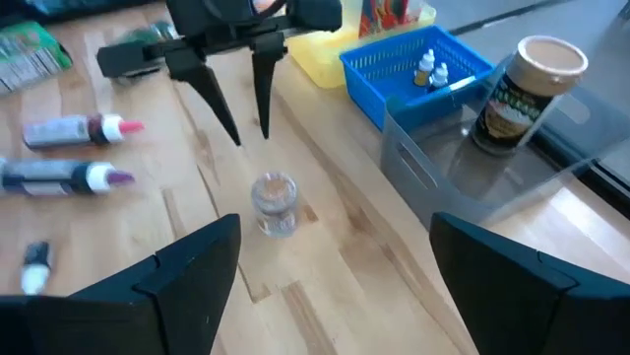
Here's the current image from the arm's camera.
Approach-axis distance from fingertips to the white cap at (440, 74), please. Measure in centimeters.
The white cap at (440, 74) is 30.7 centimeters ahead.
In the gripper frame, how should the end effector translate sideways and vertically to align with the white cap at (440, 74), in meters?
It's 0.143 meters right and 0.035 meters up in the gripper's frame.
